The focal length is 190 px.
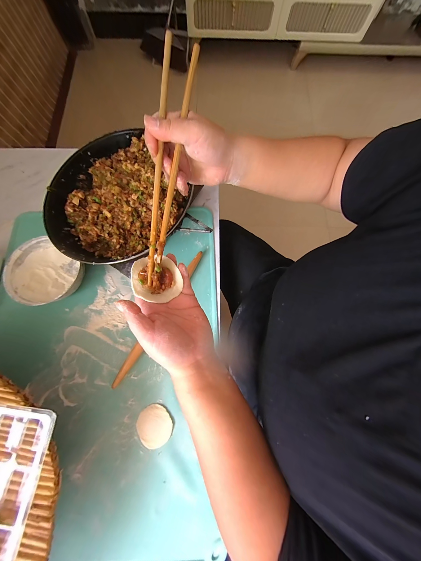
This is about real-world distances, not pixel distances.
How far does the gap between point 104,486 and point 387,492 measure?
0.45 m

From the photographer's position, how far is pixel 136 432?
36.3 centimetres

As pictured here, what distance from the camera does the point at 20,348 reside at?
0.40 meters

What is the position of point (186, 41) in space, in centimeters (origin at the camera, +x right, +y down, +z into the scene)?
(-16.8, -169.6, 131.9)

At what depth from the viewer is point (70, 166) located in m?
0.42

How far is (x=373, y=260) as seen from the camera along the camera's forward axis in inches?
6.92

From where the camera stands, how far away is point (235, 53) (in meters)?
1.44

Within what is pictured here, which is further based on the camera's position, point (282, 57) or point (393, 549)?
point (282, 57)

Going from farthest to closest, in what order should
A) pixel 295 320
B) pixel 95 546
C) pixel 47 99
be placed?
pixel 47 99
pixel 95 546
pixel 295 320

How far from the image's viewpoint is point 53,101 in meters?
1.27

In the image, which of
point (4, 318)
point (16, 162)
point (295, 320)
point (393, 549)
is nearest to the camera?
point (393, 549)

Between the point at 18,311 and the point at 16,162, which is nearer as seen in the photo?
the point at 18,311

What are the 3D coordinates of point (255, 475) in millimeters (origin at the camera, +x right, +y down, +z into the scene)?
(45, 193, 184)

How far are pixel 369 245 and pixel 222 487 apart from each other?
0.28 metres

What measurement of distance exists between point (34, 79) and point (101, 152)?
1.47m

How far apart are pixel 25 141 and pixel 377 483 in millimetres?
1758

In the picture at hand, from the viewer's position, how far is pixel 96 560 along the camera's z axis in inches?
12.62

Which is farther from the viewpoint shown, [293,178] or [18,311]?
[18,311]

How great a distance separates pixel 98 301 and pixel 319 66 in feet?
7.36

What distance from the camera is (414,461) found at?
11.4cm

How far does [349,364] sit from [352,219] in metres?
0.21

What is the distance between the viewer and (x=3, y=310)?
16.33 inches

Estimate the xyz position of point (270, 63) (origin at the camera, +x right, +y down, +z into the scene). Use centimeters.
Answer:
(46.9, -170.1, 145.2)
